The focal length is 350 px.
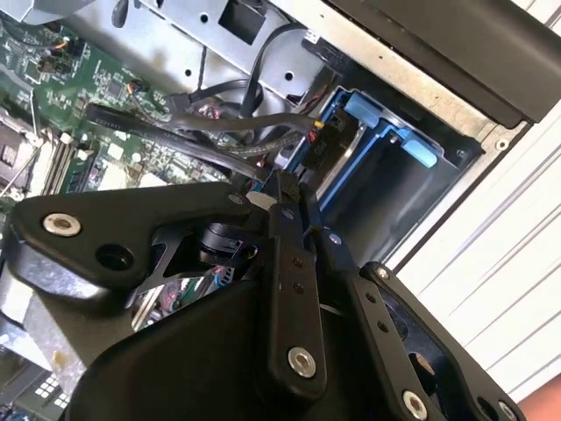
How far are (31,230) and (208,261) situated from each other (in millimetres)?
48

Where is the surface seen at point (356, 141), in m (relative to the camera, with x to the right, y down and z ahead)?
(0.037, -0.033, 0.168)

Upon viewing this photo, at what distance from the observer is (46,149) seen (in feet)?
1.10

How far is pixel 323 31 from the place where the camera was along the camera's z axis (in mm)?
135

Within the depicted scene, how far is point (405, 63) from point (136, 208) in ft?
0.38

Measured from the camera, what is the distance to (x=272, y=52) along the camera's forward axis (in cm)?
20.6

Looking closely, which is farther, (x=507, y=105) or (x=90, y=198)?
(x=507, y=105)

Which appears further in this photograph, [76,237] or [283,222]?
[283,222]

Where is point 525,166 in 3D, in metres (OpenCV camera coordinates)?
(0.214, -0.038, 0.298)

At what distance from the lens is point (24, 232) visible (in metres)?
0.06

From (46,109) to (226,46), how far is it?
0.22 meters

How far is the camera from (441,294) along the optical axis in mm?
351

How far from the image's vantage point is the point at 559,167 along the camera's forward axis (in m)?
0.29

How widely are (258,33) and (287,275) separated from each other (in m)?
0.17

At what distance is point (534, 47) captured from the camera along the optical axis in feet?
0.42

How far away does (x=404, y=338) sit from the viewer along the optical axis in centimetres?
10.3

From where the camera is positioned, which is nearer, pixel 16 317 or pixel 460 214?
pixel 16 317
